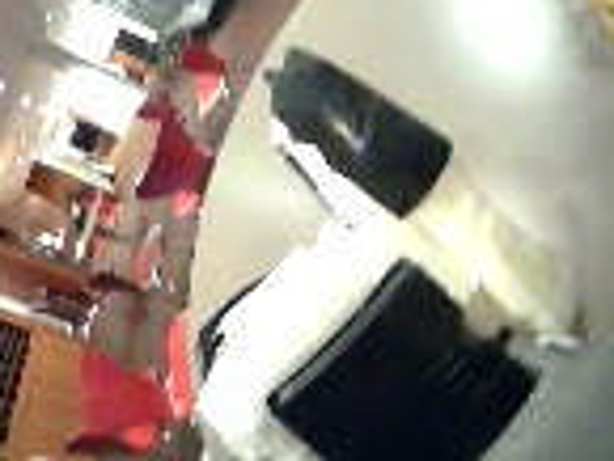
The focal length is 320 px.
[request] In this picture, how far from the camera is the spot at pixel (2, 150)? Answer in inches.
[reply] Approx. 141.6 in
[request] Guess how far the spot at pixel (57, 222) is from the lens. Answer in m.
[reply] Approx. 4.944 m
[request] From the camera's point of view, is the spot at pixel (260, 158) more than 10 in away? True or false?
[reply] True
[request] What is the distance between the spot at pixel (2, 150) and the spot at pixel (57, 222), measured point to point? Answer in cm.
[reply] Approx. 177.8 cm
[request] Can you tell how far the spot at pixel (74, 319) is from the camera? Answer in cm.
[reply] Approx. 406.8 cm
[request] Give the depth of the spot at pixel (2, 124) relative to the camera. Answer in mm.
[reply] Approx. 3278 mm
